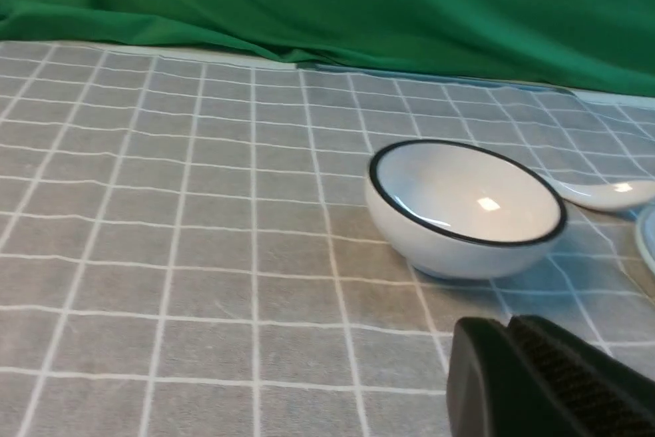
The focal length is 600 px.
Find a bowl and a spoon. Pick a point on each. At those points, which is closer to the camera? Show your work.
Bowl: at (468, 212), depth ≈ 36.9 cm
Spoon: at (610, 197), depth ≈ 43.1 cm
Depths: 36.9 < 43.1
Closer: bowl
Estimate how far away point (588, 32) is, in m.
0.622
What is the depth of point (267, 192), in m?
0.410
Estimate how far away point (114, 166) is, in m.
0.412
